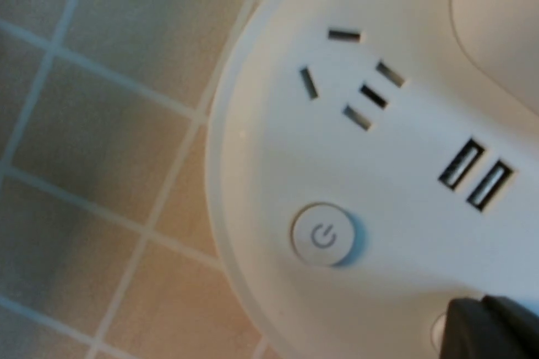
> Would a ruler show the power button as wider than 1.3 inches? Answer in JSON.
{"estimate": false}
